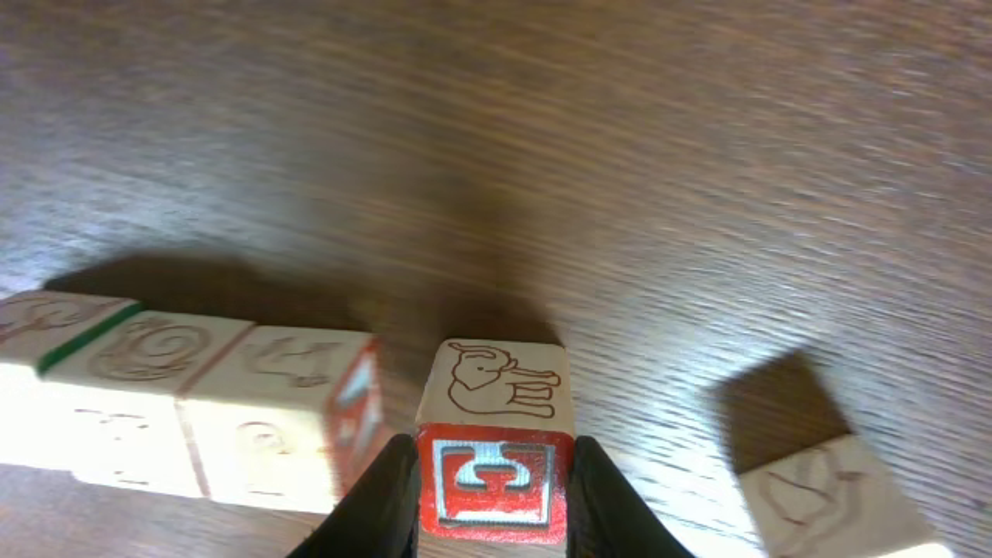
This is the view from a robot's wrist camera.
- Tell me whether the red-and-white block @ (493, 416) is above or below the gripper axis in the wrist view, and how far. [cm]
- About 1.1 cm up.
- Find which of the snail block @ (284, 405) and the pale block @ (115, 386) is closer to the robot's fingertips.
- I'd say the snail block.
